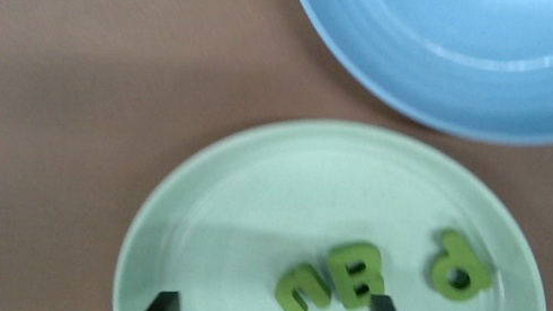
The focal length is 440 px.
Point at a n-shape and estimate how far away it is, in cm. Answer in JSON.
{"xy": [304, 293], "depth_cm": 21.8}
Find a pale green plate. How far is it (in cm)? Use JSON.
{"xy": [276, 188], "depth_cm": 20.7}
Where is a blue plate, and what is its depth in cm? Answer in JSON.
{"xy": [388, 32], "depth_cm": 18.1}
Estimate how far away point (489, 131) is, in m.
0.17
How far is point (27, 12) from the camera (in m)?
0.20
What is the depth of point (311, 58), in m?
0.20
